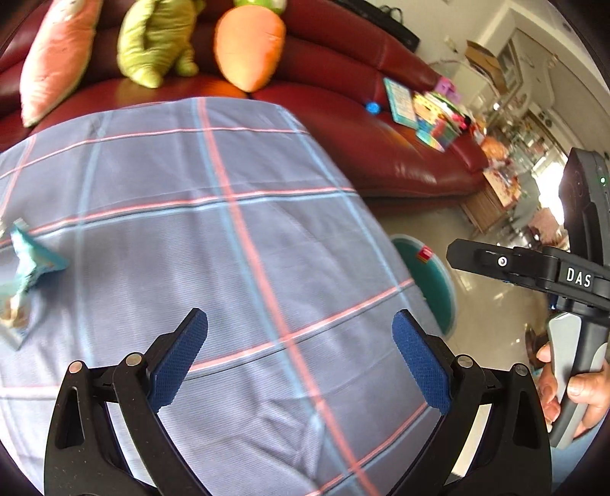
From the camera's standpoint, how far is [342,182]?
0.35 m

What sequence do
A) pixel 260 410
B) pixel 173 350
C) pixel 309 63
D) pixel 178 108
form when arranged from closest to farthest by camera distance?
pixel 173 350
pixel 260 410
pixel 178 108
pixel 309 63

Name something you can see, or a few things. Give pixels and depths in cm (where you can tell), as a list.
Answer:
- crumpled teal-and-white wrapper [26, 267]
- blue plaid tablecloth [228, 229]: 23.2 cm

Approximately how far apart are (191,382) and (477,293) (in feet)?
5.71

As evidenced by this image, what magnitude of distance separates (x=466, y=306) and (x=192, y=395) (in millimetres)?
1516

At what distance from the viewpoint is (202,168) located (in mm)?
263

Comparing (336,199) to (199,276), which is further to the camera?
(336,199)

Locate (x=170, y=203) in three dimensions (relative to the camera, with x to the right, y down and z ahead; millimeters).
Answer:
(-135, -47, 220)

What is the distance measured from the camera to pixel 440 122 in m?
1.06

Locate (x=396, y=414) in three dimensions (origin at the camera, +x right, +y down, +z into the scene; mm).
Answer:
(102, 174, 184)

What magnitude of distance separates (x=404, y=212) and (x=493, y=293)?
48.41 inches

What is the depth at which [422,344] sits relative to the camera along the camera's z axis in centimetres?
7.9

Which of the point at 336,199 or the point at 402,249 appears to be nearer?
the point at 336,199

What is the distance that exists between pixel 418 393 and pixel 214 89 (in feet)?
2.61

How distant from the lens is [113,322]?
0.458 feet

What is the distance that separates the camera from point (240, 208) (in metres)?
0.25

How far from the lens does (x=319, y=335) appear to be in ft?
0.68

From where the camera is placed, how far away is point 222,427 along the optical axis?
13.3cm
